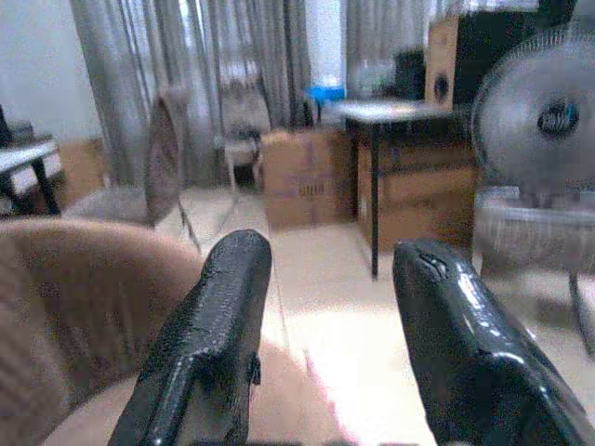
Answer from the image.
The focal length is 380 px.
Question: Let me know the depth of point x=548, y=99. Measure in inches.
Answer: Maybe 41.4 in.

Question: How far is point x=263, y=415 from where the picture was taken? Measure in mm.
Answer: Its depth is about 598 mm.

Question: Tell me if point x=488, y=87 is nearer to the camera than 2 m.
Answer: Yes

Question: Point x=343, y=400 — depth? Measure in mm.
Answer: That's 710 mm.

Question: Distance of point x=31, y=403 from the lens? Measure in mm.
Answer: Around 629 mm.

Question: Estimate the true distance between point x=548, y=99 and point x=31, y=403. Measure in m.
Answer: It's about 1.372 m.

